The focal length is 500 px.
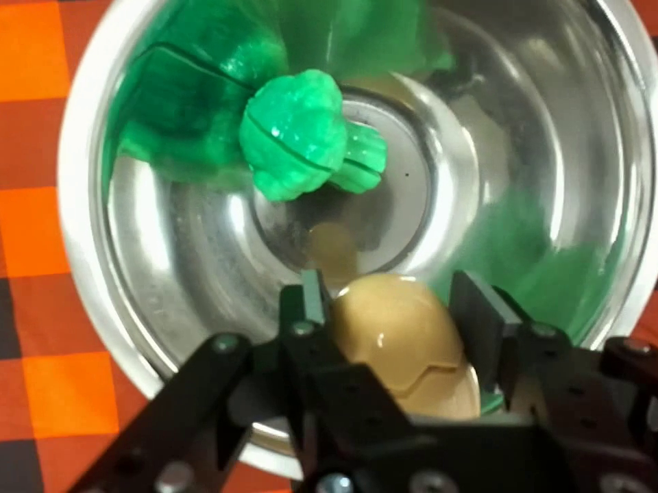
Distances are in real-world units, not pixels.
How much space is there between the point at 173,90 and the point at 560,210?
14.9 cm

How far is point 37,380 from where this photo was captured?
24.1 centimetres

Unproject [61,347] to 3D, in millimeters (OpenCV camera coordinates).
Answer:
(-132, 50, 240)

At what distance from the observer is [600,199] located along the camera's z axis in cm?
18.0

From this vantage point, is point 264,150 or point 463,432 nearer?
point 463,432

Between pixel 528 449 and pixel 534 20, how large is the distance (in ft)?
0.477

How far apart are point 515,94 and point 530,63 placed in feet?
0.047

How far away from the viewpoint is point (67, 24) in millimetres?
220

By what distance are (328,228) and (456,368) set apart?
10.7cm

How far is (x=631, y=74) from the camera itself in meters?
0.160

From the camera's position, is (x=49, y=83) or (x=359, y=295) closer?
(x=359, y=295)

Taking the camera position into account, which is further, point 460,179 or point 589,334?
point 460,179

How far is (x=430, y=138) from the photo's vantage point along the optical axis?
0.229 metres

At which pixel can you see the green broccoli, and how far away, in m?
(295, 137), 0.180 m

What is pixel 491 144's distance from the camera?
21.7 cm

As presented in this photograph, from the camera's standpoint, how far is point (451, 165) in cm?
22.9

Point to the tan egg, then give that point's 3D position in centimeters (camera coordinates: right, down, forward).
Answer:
(404, 335), at (2.1, 2.5, 14.4)

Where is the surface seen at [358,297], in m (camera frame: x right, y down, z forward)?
(0.009, 0.015, 0.153)

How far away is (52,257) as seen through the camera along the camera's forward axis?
0.233 meters
